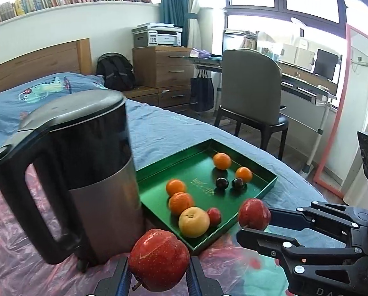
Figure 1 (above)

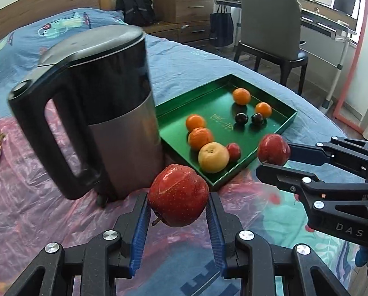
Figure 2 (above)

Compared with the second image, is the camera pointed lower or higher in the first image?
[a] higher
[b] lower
a

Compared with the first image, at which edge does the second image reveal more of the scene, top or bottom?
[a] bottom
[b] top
a

